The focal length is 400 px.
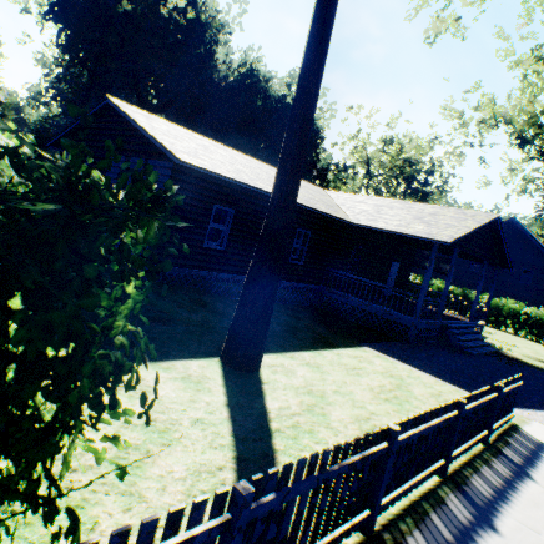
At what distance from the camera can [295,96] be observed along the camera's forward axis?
886cm

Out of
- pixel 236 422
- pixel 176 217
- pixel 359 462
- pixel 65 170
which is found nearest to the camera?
pixel 65 170

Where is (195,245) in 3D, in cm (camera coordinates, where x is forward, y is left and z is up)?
(1409, 276, 100)

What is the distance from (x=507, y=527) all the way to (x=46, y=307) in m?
6.75

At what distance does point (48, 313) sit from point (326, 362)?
33.9 ft

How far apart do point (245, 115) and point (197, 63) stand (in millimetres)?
8617

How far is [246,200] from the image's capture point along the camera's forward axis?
602 inches

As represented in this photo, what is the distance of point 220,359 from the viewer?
9320 millimetres

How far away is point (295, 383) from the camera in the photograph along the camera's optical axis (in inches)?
363

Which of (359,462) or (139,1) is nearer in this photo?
(359,462)

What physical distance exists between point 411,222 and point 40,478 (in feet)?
61.1

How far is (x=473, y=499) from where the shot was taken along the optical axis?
6424 mm

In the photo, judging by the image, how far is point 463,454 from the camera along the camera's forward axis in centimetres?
813

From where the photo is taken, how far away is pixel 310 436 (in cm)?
705

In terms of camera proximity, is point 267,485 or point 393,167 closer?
point 267,485

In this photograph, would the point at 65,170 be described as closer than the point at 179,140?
Yes

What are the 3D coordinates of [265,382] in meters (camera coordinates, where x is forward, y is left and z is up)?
(8.79, 0.17, -2.29)

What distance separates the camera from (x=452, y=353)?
18.0 m

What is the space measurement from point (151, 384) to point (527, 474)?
6.86 meters

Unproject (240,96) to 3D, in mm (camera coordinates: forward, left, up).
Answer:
(48878, 4120, 22566)

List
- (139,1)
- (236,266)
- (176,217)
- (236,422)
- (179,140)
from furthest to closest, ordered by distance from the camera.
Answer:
1. (139,1)
2. (236,266)
3. (179,140)
4. (236,422)
5. (176,217)

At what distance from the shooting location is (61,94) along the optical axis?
66955mm

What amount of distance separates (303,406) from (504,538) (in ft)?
11.5
